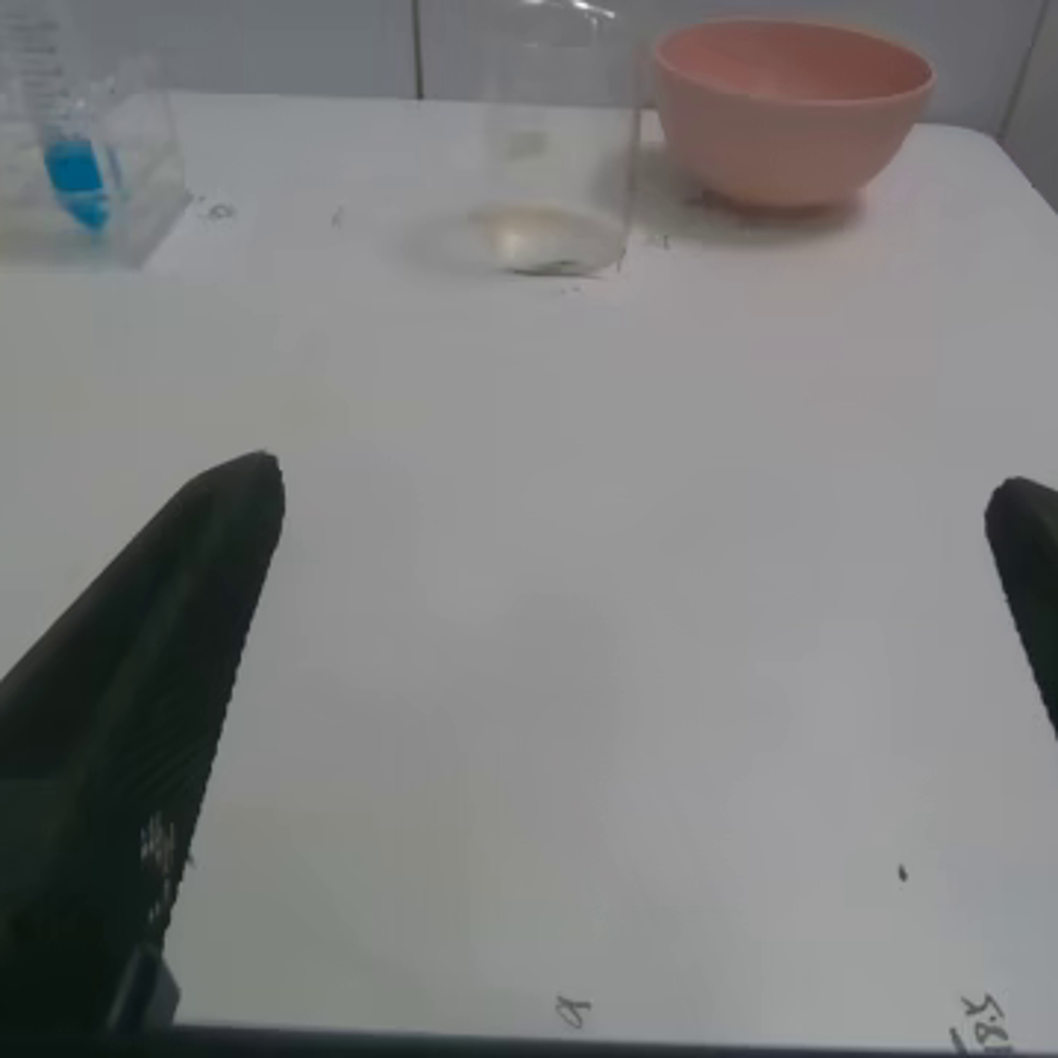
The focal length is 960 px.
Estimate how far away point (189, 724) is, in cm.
8.9
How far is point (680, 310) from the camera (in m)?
0.44
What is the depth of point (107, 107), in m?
0.45
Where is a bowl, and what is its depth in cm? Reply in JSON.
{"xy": [827, 77], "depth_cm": 55.5}
